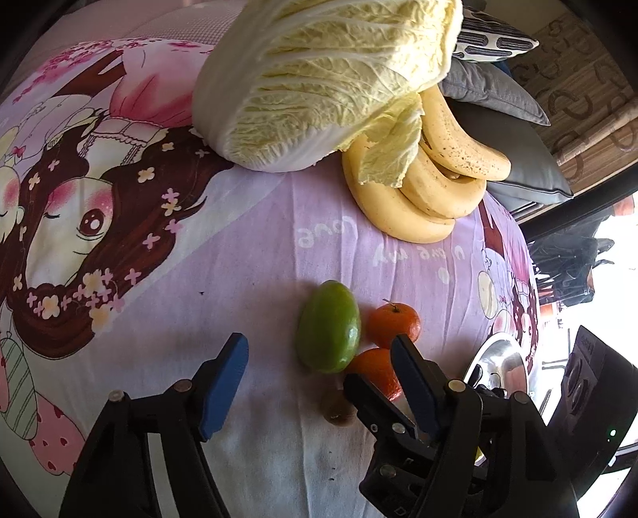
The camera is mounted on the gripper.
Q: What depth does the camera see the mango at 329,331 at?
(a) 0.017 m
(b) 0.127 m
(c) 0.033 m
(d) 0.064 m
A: b
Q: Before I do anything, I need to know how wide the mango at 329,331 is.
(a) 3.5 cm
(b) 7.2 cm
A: a
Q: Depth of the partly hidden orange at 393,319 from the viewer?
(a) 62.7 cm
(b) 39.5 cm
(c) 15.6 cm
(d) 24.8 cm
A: c
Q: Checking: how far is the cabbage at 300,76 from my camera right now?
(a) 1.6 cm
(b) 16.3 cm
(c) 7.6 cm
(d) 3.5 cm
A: c
